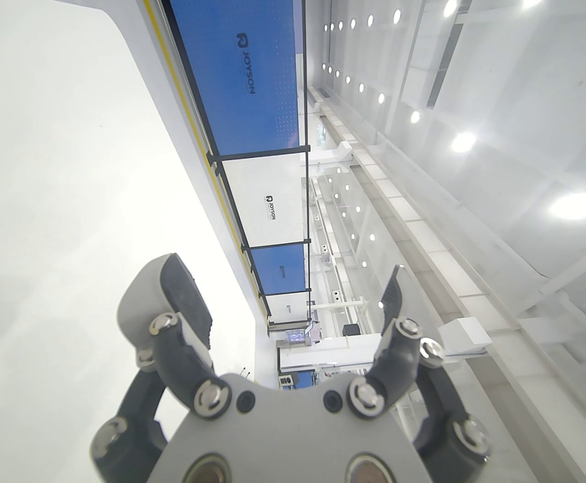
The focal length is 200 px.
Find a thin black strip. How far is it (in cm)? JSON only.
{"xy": [306, 148], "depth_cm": 165.7}
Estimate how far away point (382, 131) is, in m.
4.571
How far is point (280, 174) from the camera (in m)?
1.773
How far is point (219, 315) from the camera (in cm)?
57.0
